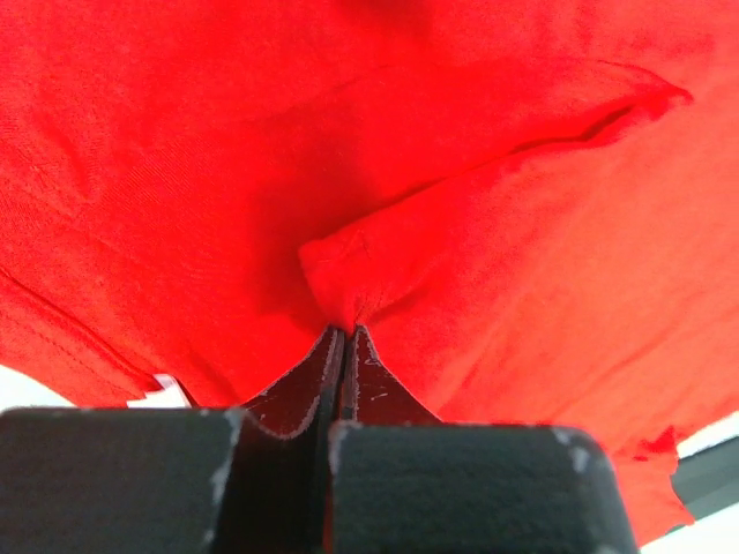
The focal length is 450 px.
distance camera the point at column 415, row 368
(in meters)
0.181

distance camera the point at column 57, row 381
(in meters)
0.148

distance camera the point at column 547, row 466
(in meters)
0.031

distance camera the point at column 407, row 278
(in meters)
0.159

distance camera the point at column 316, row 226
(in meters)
0.148

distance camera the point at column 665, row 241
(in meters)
0.208

